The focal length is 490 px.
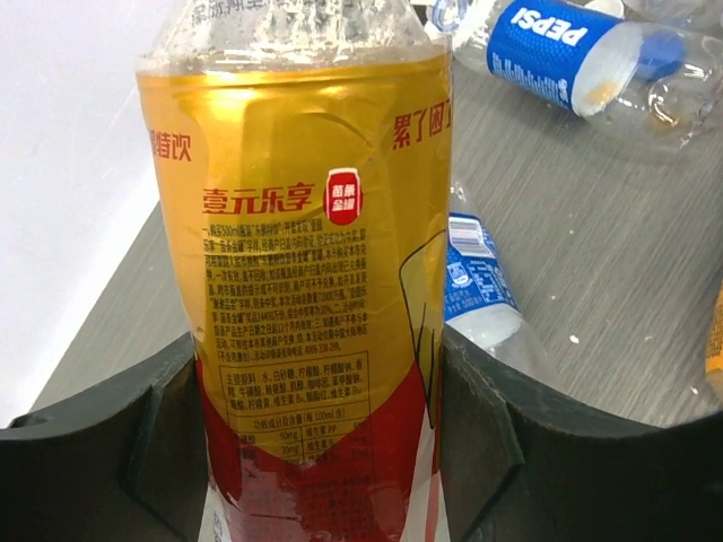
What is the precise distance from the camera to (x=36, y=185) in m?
0.53

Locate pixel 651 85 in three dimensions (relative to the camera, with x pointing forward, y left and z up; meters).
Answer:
(0.289, -0.166, 0.107)

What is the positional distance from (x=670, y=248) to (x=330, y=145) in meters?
0.27

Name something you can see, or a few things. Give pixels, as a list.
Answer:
- clear bottle (306, 248)

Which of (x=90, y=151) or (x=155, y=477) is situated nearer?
(x=155, y=477)

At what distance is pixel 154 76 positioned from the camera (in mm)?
84

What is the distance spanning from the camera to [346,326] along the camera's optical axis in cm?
9.5

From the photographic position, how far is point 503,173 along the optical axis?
36.2 centimetres

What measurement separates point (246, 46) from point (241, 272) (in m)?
0.04

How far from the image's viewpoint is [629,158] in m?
0.32

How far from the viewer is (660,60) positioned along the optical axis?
0.921 ft

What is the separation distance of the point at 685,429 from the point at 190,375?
0.09 metres

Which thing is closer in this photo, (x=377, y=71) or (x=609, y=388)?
(x=377, y=71)

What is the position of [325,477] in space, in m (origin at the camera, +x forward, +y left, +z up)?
(0.106, 0.008, -0.045)

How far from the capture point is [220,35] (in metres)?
0.08

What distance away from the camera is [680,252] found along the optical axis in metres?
0.28

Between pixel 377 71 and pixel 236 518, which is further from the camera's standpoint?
pixel 236 518

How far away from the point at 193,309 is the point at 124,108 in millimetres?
571
